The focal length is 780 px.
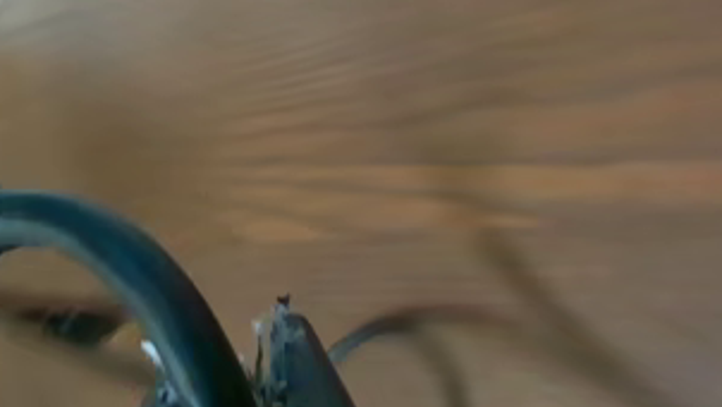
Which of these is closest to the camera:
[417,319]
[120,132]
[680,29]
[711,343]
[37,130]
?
[711,343]

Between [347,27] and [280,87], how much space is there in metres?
0.055

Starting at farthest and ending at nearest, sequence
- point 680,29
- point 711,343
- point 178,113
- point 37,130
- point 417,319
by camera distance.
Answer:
point 37,130 → point 178,113 → point 417,319 → point 680,29 → point 711,343

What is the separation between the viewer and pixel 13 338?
2.009ft

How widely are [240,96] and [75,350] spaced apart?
0.230 m

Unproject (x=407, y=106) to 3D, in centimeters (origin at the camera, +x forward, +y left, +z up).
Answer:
(37.4, -2.1, 4.6)

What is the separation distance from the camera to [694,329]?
0.279 metres

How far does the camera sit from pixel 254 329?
417 mm

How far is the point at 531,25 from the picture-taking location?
337 mm

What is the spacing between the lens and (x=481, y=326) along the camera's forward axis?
33.0cm

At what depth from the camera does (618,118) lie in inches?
12.05

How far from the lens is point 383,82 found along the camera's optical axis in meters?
0.386

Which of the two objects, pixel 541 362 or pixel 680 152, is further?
pixel 541 362

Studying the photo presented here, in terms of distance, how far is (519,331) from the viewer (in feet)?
1.048

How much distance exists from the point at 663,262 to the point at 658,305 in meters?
0.015

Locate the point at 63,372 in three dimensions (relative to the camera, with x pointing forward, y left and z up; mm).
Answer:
(547, 215, -123)

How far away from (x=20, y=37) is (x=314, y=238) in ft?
1.580

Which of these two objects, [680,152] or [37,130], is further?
[37,130]

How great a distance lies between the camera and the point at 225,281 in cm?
44.1

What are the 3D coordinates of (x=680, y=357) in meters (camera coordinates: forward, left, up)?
(0.281, -0.102, -0.049)

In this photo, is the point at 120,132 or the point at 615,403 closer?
the point at 615,403

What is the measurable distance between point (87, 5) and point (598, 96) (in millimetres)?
469

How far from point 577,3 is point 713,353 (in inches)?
5.45
